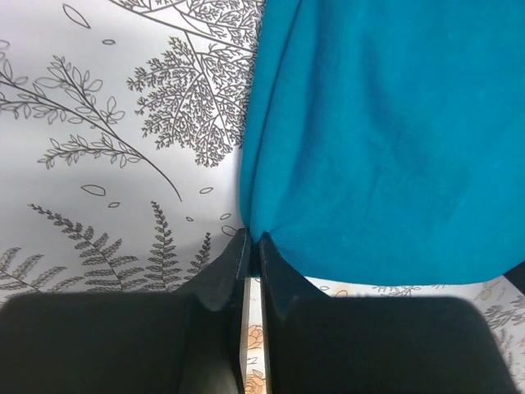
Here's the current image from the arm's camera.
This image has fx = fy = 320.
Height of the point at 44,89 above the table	0.0 cm
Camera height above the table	13.0 cm
